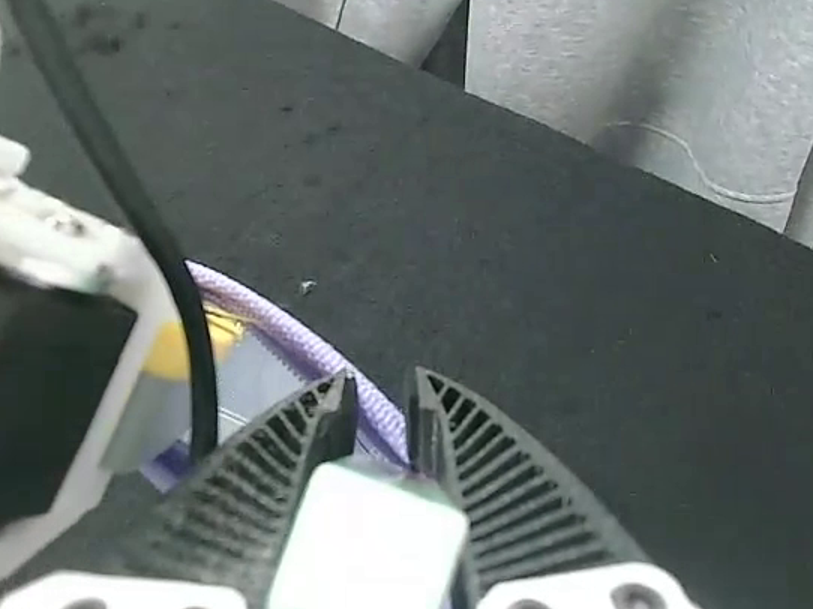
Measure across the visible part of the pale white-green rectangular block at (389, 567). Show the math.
Actual size ≈ 2.0 cm
Edges: (292, 531), (449, 589)
Size in the image = √((449 − 292)² + (589 − 531)²) = 167 px
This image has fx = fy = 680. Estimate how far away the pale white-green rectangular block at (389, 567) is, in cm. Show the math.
Depth = focal length × actual size ÷ size in the image = 680 × 2.0 ÷ 167 = 8.1 cm
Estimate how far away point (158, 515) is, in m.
0.089
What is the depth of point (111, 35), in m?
0.466
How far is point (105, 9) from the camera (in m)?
0.480
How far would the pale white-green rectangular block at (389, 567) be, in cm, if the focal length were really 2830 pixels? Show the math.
Depth = focal length × actual size ÷ size in the image = 2830 × 2.0 ÷ 167 = 33.9 cm
